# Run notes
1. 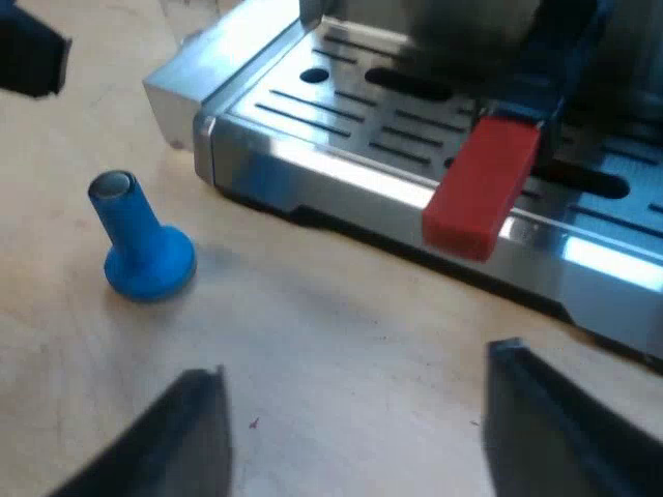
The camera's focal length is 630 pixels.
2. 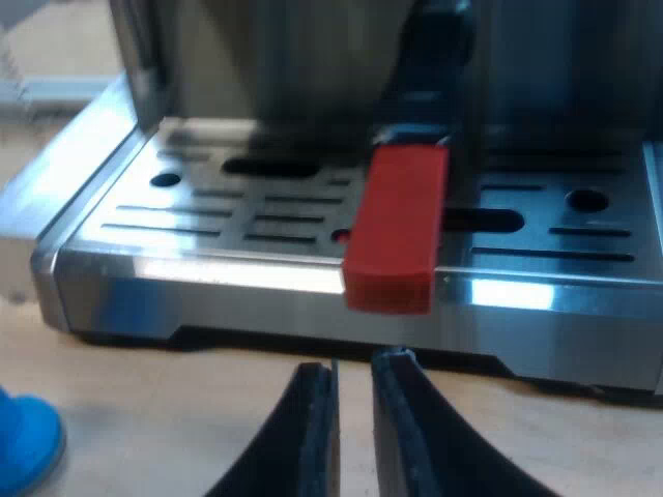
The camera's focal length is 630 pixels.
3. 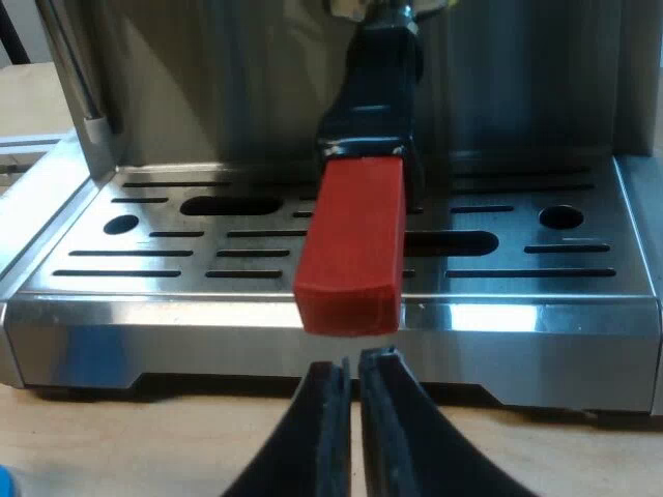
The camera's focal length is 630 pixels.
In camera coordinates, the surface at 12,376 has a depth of 0.307m.
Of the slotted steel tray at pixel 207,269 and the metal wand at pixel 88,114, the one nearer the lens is the slotted steel tray.
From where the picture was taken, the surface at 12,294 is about 0.302m away.
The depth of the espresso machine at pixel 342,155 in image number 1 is 0.343m.
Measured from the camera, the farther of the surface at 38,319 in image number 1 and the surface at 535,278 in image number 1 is the surface at 38,319 in image number 1.
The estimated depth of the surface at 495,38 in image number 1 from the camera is 0.377m.
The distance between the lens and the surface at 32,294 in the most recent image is 0.299m.
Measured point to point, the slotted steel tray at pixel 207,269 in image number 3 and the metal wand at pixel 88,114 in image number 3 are 0.135m apart.
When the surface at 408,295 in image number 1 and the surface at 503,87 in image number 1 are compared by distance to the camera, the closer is the surface at 503,87 in image number 1.
